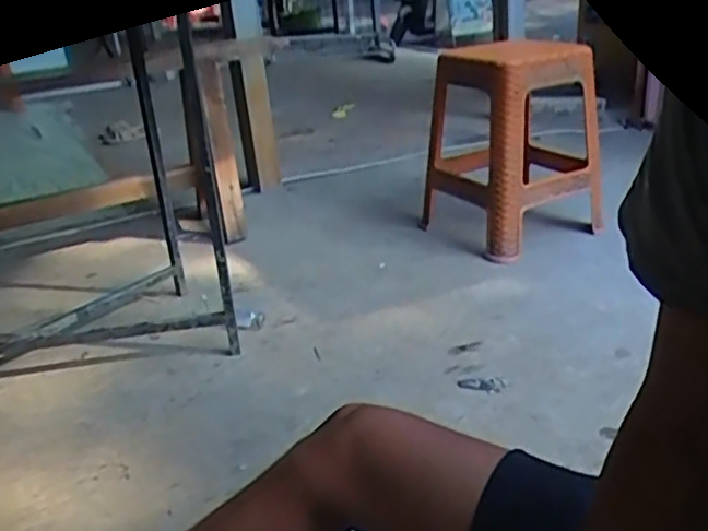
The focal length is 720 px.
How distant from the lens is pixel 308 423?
3.945ft

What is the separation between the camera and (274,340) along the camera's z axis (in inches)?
56.21

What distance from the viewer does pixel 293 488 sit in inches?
26.79

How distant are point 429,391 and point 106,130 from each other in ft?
6.634

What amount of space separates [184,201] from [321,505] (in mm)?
1332

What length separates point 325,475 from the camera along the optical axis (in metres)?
0.681

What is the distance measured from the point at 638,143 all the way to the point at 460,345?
1696 mm

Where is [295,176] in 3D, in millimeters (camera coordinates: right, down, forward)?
(-186, -284, 2300)

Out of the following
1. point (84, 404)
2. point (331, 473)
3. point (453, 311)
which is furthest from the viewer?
point (453, 311)

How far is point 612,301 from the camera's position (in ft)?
4.622

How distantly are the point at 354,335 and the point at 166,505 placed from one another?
0.542 metres

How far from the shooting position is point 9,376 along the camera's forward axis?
1.317m

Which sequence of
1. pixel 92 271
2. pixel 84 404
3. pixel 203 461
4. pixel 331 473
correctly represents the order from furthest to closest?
pixel 92 271 > pixel 84 404 > pixel 203 461 > pixel 331 473

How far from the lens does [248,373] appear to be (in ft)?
4.372

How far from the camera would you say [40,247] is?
1744mm

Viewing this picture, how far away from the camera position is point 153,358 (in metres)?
1.365

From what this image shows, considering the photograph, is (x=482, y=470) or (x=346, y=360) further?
(x=346, y=360)

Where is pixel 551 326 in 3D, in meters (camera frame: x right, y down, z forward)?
(0.380, 0.117, 1.391)

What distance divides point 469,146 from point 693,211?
202.3 cm

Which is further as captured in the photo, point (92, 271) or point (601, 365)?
point (92, 271)

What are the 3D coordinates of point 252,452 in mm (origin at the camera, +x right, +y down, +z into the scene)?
(-158, 293, 1130)

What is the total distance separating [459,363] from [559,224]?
0.676m

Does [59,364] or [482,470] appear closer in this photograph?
[482,470]
